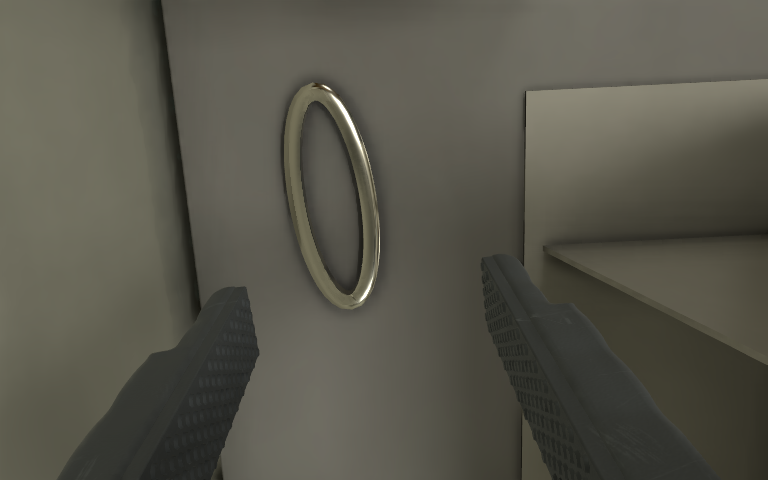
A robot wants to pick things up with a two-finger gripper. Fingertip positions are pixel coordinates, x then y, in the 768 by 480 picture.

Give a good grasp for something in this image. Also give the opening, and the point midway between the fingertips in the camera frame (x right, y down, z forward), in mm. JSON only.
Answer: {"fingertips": [[270, 205], [397, 191]], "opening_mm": 68, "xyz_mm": [-27, -22, 344]}

